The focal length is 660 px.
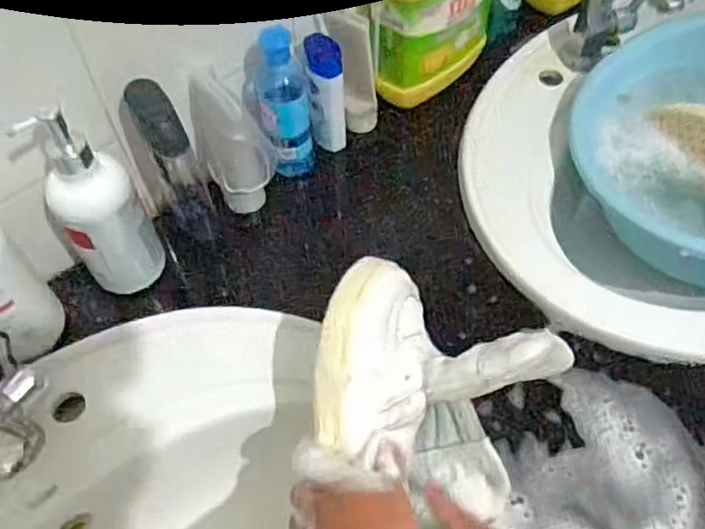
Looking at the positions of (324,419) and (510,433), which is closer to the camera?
(324,419)

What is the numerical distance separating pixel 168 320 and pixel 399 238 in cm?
24.4

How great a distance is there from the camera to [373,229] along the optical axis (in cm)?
68.3

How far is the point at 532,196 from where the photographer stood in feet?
2.19

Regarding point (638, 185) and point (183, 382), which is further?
point (638, 185)

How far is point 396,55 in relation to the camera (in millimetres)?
672

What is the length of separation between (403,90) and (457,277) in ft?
0.70

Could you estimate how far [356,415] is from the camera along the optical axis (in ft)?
1.50

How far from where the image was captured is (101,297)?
2.053ft

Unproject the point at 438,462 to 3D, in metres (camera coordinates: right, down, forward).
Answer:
(0.065, 0.150, 0.501)

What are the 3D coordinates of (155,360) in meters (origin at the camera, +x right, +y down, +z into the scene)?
(-0.166, 0.081, 0.556)

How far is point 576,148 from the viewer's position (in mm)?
670

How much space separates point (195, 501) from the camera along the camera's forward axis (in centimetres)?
60.1

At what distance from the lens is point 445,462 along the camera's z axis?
1.635 feet

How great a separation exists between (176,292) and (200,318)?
9.9cm

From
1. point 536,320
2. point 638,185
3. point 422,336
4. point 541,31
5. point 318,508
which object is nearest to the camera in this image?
point 318,508

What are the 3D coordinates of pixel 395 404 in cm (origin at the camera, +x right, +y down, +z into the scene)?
(3.0, 9.7, 46.0)

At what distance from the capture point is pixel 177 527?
0.60m

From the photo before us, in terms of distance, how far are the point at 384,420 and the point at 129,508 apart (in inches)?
10.34

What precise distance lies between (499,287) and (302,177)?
233 mm

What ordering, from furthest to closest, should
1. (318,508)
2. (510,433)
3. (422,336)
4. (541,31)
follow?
(541,31) > (510,433) > (422,336) > (318,508)

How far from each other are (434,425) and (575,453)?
0.13 m

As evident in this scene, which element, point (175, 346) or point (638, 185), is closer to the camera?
point (175, 346)
